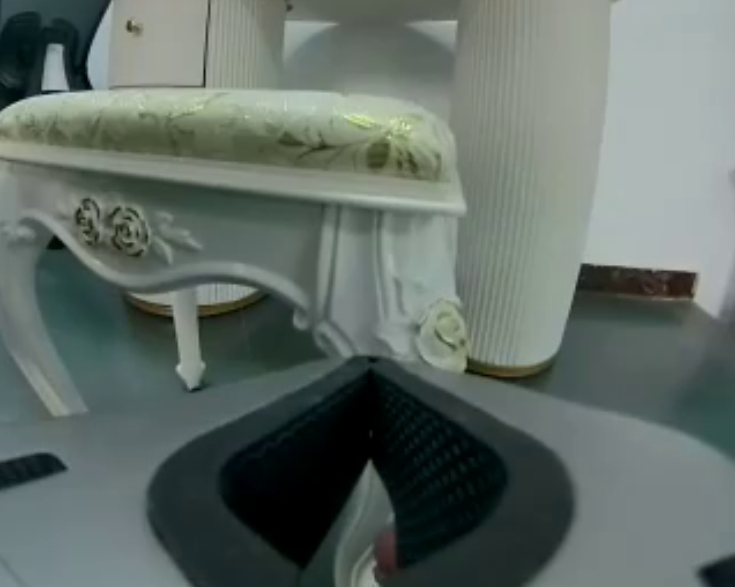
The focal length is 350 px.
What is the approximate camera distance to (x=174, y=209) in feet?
0.560

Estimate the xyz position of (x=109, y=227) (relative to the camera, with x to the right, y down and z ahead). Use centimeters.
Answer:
(-15.9, -3.2, 18.5)

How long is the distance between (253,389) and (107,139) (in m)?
0.171

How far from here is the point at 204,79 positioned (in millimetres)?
528

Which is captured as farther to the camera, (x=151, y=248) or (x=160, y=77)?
(x=160, y=77)

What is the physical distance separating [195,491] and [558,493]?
0.205ft

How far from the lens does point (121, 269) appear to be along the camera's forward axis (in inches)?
7.81

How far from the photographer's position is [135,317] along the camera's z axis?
0.695 metres

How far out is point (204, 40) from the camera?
491 mm

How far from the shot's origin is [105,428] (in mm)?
72

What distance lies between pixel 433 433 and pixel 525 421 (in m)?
0.023

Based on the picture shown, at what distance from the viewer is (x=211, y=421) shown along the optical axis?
0.267 feet

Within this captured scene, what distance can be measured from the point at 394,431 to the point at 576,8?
0.613 metres

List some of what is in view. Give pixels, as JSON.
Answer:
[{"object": "stool", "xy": [227, 162]}]

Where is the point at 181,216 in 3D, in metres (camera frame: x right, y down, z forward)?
(-0.100, -0.038, 0.172)

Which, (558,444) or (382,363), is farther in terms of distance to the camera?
(382,363)

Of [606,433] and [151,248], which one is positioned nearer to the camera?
[606,433]

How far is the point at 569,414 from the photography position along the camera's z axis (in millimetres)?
82
